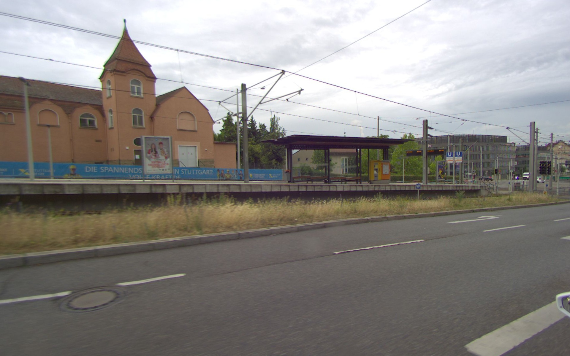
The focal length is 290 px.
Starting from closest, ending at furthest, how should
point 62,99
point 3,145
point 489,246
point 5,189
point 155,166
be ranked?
point 489,246 → point 5,189 → point 155,166 → point 3,145 → point 62,99

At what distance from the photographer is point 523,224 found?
32.8 ft

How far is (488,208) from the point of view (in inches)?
600

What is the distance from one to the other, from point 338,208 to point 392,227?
2557 mm

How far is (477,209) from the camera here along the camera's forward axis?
48.2 feet

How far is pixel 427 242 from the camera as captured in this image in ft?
23.0

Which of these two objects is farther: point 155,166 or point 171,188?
point 155,166

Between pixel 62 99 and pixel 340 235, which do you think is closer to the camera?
pixel 340 235

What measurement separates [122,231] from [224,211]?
2.56 m

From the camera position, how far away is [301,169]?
4701 centimetres

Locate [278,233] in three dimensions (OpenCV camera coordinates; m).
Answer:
(-0.24, 1.39, 8.02)

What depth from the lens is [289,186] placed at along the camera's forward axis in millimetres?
16564

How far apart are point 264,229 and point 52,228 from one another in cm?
462

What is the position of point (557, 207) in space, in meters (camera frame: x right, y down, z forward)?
(15.01, 1.46, 16.25)

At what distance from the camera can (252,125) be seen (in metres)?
71.4

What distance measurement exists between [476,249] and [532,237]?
2.74 m

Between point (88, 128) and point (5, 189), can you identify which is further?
point (88, 128)

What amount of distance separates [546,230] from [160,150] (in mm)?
15932

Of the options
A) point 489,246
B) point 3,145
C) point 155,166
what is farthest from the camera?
point 3,145

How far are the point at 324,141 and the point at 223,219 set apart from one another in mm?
13108

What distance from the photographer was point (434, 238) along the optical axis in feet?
24.4

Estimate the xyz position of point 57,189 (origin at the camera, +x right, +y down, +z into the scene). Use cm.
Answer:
(-854, 34, 1084)

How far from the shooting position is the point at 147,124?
127 feet
